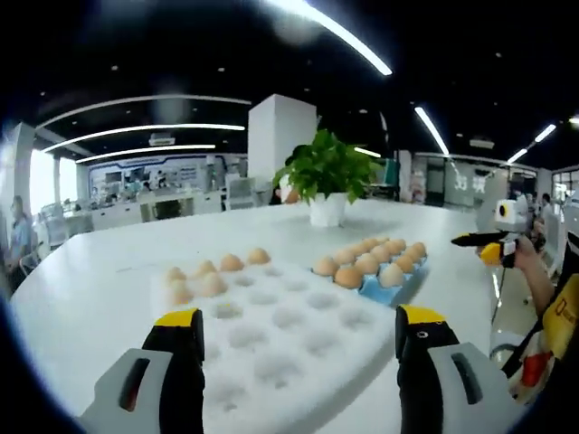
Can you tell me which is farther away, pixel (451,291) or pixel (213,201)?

pixel (213,201)

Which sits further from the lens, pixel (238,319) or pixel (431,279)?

pixel (431,279)

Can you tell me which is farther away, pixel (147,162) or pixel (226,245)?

pixel (147,162)

